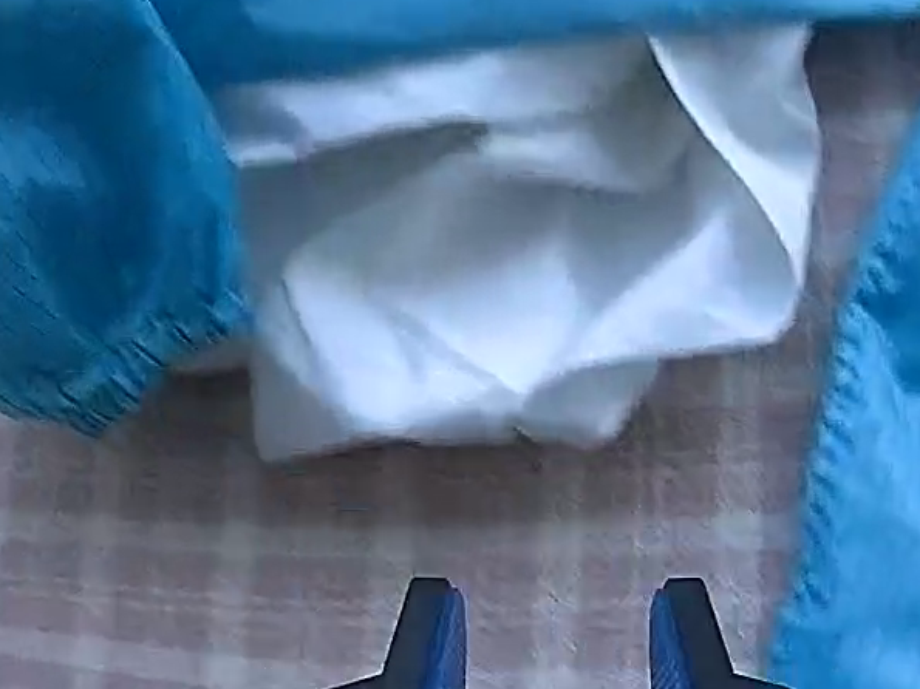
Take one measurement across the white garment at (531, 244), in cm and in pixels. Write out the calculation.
Actual size ≈ 8.9 cm
Endpoints: (509, 49), (553, 439)
Apparent size = √((553 − 509)² + (439 − 49)²) = 392 px
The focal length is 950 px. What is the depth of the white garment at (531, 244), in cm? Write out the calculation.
Depth = focal length × actual size / apparent size = 950 × 8.9 / 392 = 21.6 cm
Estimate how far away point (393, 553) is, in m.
0.224
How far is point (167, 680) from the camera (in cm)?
22.3
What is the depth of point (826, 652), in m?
0.199
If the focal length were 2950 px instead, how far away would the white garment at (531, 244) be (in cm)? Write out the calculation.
Depth = focal length × actual size / apparent size = 2950 × 8.9 / 392 = 67.0 cm
